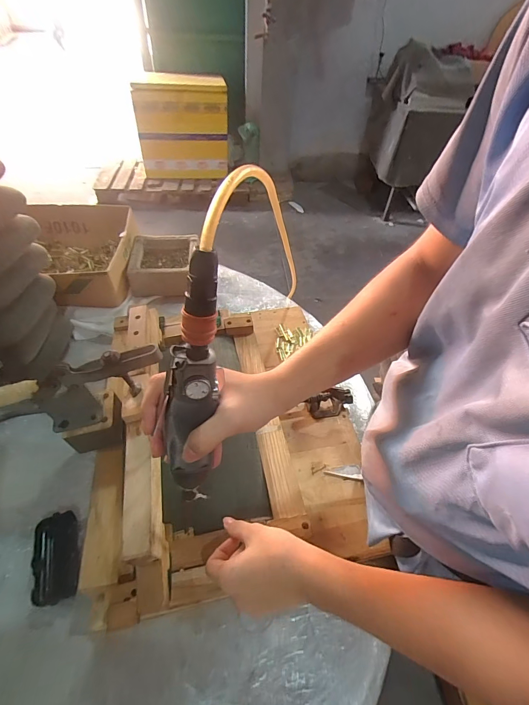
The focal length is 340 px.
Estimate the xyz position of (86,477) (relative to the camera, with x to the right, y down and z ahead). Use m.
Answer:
(-0.294, 0.205, 0.564)

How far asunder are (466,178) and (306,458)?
0.45 meters

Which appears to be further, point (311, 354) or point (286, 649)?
point (286, 649)

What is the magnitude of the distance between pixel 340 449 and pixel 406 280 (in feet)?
1.10

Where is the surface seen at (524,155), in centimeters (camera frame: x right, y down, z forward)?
(14.7, -11.2, 19.4)

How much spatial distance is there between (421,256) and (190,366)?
0.27 m

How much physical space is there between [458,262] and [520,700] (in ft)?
0.98

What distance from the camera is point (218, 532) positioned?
0.45 m

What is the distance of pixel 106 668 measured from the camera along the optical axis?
0.41 m

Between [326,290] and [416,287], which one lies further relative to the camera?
[326,290]

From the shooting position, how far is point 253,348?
693 millimetres

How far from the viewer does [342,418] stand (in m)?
0.63

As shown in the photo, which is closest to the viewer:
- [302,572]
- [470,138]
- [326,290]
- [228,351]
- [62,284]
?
[470,138]

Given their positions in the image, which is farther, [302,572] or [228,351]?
[228,351]

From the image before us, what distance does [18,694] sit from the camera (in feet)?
1.28

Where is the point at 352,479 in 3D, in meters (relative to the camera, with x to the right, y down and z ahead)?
(0.143, 0.206, 0.555)

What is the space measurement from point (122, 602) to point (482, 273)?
0.48m

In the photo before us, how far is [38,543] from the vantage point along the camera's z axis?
469 millimetres

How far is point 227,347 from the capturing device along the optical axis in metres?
0.68

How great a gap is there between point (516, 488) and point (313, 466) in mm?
406

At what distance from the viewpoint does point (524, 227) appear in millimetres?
188

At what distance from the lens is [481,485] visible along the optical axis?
215 mm

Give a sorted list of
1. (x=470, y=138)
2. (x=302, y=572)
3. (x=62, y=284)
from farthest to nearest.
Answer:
(x=62, y=284) → (x=302, y=572) → (x=470, y=138)
